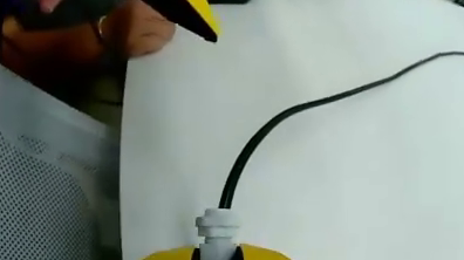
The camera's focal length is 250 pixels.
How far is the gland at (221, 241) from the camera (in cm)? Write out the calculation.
Real span ≈ 1.7 cm
Edge pixels: (200, 241), (236, 241)
Span in pixels = 236 - 200 = 36 px
Depth = focal length * real span / span in pixels = 250 * 1.7 / 36 = 11.8 cm
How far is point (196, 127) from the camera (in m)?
0.25
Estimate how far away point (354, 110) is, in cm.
24.9
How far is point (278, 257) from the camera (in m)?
0.09
